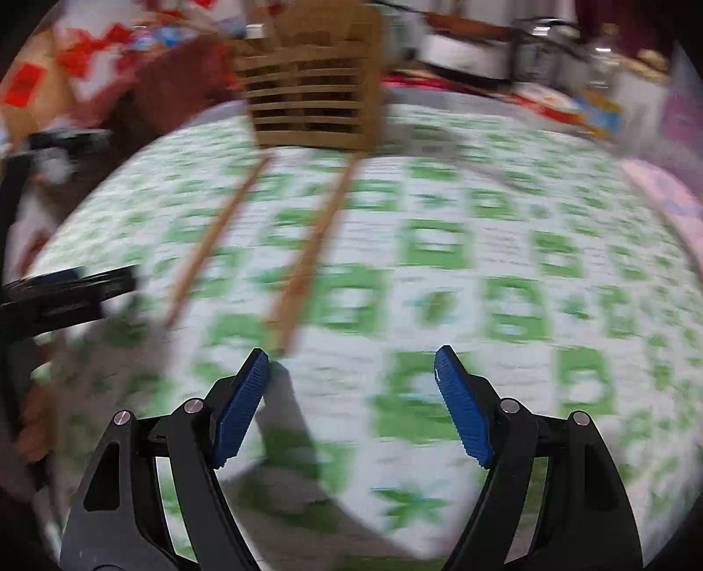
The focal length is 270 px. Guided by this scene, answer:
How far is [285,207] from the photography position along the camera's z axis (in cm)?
19.6

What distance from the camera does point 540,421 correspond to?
0.207ft

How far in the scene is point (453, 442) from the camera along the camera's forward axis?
0.305 feet

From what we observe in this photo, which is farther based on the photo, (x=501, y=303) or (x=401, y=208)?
(x=401, y=208)

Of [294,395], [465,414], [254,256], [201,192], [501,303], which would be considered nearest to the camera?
[465,414]

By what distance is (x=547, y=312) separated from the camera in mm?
126

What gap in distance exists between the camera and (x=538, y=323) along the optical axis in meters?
0.123

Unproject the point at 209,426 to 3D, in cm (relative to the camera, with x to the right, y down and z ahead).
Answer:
(-4.4, 4.5, 6.7)

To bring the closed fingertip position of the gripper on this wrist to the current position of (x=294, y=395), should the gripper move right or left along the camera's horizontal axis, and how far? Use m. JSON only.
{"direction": "left", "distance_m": 0.027}

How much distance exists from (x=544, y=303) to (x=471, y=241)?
0.062 metres

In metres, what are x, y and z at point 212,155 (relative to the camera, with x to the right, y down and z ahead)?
(-0.174, -0.157, 0.279)

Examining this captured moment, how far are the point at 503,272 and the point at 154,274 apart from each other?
0.781 ft

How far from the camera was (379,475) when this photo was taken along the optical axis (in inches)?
3.46

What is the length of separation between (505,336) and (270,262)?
0.141m

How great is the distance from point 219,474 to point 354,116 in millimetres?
278

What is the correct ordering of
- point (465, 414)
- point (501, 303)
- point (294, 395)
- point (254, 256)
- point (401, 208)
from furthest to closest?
1. point (401, 208)
2. point (254, 256)
3. point (501, 303)
4. point (294, 395)
5. point (465, 414)

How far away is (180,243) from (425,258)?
17.9 centimetres

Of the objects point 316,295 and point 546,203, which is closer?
point 316,295

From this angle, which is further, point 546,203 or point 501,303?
point 546,203

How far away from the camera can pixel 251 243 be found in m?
0.174

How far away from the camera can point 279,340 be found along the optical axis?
0.129 m

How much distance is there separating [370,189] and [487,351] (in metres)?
0.148

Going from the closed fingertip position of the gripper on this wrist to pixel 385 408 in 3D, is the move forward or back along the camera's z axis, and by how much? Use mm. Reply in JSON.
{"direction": "back", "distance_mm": 23}

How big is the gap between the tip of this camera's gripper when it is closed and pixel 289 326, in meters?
0.036

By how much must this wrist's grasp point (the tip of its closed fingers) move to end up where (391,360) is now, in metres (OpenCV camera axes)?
(0.017, 0.000, -0.009)

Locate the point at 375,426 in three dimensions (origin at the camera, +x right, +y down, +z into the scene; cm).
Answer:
(1.0, 6.1, 10.2)

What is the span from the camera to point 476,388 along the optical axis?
3.20 inches
